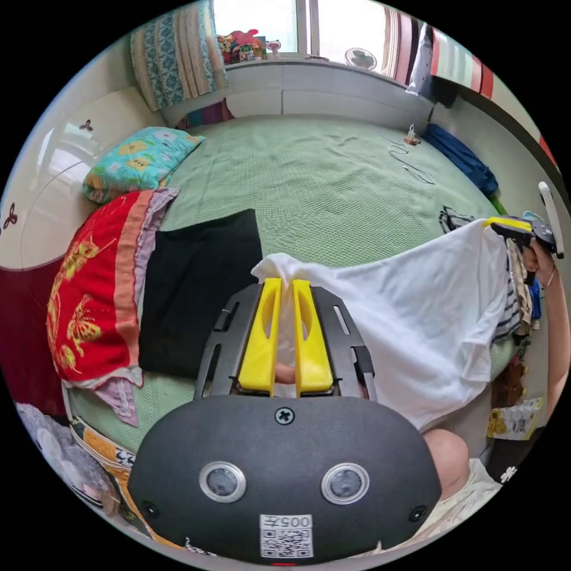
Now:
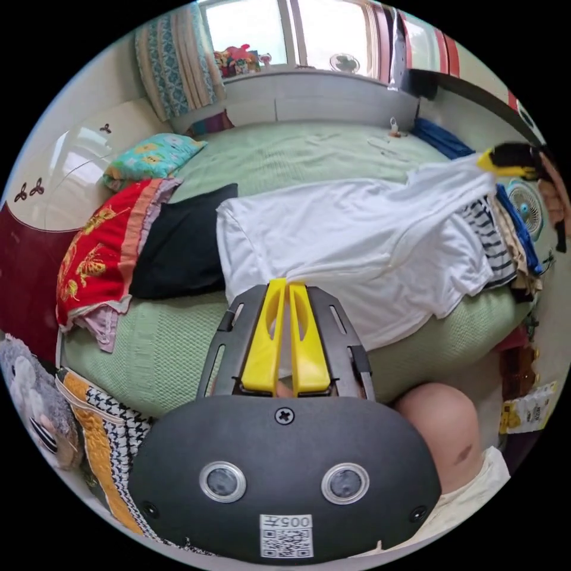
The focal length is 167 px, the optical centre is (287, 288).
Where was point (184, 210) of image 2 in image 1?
[188, 245]
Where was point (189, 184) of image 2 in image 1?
[188, 199]
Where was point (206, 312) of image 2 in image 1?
hidden
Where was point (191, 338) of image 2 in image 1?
hidden
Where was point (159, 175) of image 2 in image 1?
[148, 185]
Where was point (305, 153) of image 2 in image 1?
[329, 166]
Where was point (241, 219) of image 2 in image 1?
hidden
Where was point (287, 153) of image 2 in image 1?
[309, 165]
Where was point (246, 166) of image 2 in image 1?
[260, 180]
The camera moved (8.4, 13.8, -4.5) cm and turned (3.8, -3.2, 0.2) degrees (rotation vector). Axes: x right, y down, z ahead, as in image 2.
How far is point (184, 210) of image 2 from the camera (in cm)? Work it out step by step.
Match in image 1: (188, 245)
Lens distortion: too large to triangulate
Estimated depth ~ 35.8 cm
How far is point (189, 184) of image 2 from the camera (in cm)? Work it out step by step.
Match in image 1: (188, 199)
Lens distortion: too large to triangulate
Estimated depth ~ 45.4 cm
